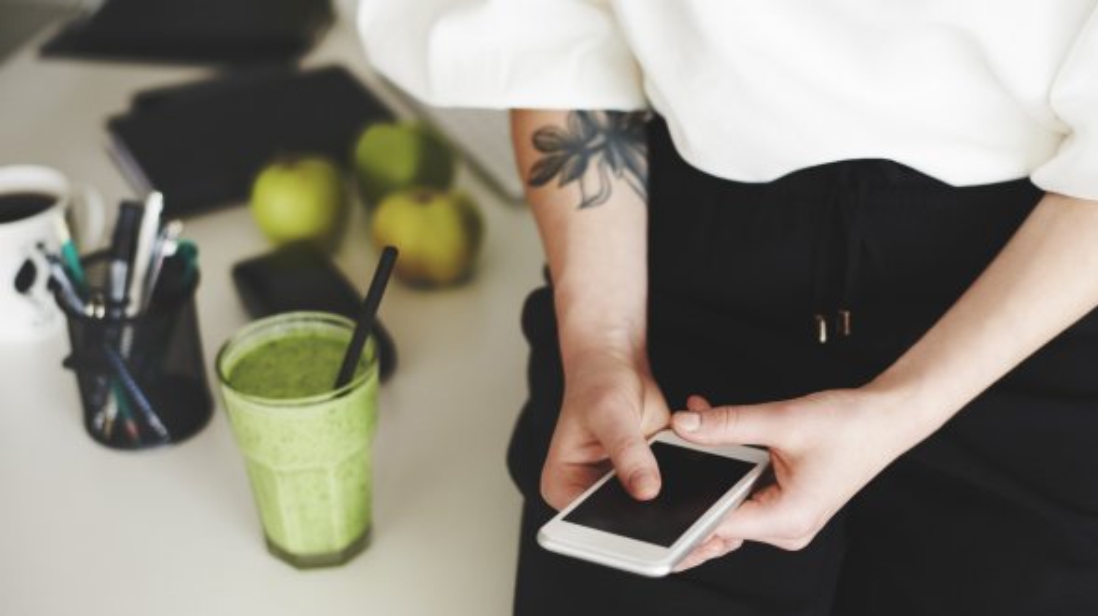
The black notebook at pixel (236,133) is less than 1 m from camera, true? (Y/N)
N
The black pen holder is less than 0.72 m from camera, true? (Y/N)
N
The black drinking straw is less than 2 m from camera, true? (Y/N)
Y
